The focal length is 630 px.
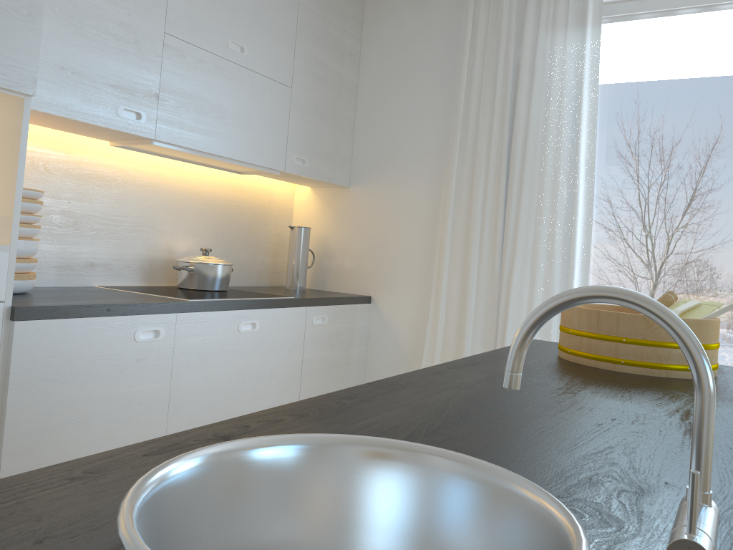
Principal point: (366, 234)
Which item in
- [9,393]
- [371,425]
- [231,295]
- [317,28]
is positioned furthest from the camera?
[317,28]

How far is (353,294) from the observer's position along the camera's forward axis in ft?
11.5

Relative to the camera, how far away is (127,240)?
2804mm

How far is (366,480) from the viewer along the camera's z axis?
75 centimetres

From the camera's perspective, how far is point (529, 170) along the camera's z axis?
3.00 meters

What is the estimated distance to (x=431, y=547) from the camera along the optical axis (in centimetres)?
71

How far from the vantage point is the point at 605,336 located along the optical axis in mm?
1496

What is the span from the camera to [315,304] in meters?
3.05

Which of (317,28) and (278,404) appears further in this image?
(317,28)

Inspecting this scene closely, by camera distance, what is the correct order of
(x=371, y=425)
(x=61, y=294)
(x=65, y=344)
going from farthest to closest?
(x=61, y=294) → (x=65, y=344) → (x=371, y=425)

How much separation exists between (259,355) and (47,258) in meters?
0.93

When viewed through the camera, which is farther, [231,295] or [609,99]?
[609,99]

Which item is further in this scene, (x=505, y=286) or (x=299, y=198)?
(x=299, y=198)

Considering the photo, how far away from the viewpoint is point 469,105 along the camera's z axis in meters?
3.22

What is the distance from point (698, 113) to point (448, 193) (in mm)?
1185

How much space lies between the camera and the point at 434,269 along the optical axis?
3249 mm

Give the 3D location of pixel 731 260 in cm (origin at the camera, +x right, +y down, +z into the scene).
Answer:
(157, 11, 272)

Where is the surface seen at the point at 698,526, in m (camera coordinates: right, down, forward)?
(0.21, 0.18, 0.39)

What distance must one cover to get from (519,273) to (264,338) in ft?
3.98

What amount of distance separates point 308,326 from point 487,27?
1747mm

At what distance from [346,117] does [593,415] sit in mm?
2771

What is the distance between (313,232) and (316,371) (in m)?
0.94

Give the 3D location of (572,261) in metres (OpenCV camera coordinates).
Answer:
(0.94, 0.12, 2.88)
